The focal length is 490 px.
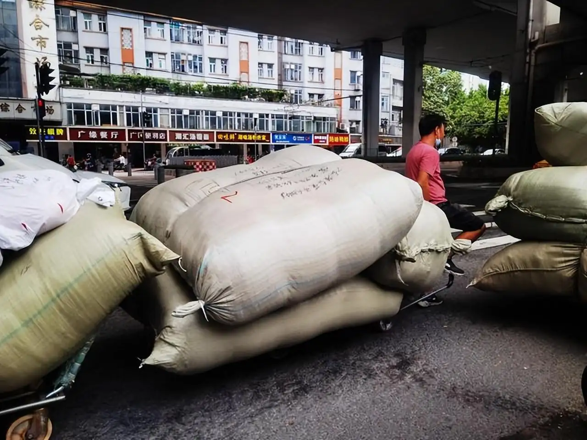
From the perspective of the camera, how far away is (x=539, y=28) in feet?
48.0

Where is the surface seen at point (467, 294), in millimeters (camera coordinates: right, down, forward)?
(1443, 618, 4086)

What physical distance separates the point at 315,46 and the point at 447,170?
30.9 m

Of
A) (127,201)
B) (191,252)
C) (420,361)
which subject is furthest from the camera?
(127,201)

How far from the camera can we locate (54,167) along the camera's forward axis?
3.49 m

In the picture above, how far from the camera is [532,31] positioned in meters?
14.7

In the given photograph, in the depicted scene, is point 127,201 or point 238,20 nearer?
point 127,201

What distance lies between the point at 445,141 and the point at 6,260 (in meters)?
56.7

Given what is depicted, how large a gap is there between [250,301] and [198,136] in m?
38.6

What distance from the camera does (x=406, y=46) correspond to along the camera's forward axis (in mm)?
21562

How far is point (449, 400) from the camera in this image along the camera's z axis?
2.43 meters

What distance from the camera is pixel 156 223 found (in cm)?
264

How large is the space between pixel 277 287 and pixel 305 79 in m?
47.4

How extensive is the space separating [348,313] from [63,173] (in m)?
1.62

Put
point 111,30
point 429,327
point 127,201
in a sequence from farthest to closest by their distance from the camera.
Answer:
1. point 111,30
2. point 127,201
3. point 429,327

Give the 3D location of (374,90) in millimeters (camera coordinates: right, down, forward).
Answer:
(4044, -6437, 24484)

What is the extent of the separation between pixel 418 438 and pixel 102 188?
1834mm

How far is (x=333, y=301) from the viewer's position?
264 centimetres

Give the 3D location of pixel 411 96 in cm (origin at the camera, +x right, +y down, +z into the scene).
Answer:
(536, -563, 2238)

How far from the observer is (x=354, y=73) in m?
49.4

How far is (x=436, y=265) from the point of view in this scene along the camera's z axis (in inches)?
119

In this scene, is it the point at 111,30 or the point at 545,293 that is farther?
the point at 111,30
